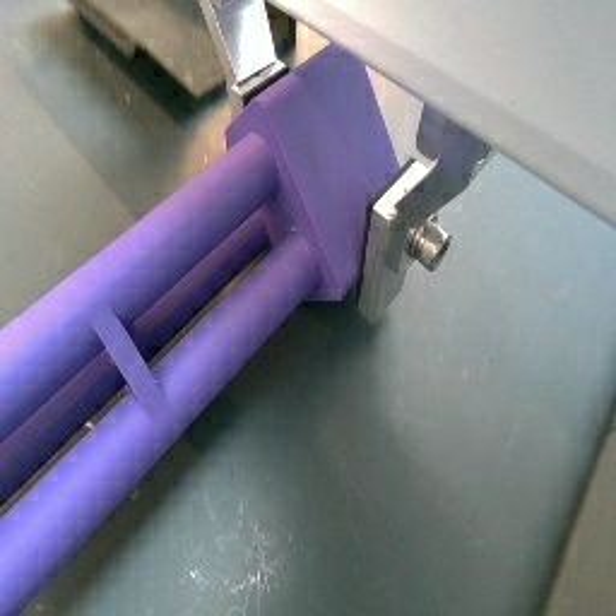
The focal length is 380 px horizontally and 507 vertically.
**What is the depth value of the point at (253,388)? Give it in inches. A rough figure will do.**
Depth: 5 inches.

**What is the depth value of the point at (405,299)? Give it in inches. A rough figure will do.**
Depth: 6 inches.

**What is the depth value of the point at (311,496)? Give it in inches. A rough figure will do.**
Depth: 5 inches.

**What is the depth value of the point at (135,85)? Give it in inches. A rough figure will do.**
Depth: 8 inches.

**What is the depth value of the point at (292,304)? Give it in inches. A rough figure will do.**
Depth: 5 inches.

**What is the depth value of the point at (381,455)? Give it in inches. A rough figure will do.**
Depth: 5 inches.

